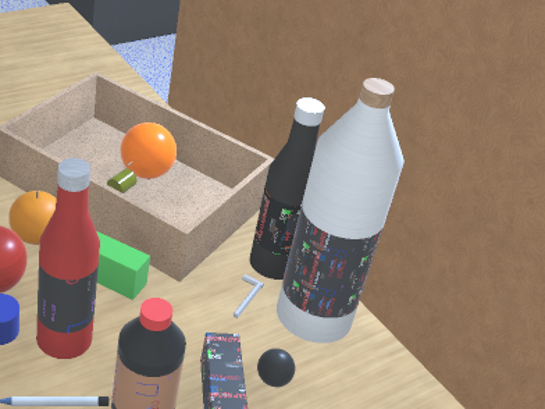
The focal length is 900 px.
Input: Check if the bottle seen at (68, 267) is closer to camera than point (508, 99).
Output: Yes.
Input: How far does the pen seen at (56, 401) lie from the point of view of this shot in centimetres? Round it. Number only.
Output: 89
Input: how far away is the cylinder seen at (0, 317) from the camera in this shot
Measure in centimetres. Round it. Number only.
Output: 92
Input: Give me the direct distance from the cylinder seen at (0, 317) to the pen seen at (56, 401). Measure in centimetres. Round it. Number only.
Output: 11
